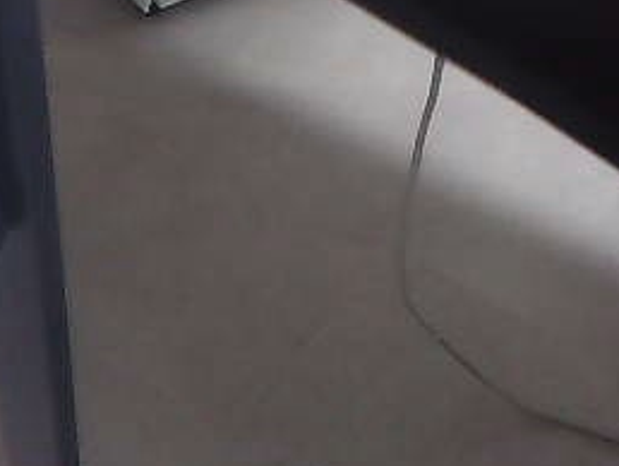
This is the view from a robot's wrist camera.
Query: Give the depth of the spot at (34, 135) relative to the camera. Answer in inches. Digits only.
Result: 16.2
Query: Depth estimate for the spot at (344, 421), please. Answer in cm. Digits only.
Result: 110.5
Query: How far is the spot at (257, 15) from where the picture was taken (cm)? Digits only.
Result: 145.6
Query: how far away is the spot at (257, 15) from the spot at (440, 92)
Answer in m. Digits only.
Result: 0.268
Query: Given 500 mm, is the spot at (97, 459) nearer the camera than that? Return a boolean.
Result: false
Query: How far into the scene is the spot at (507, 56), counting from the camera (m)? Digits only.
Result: 0.138
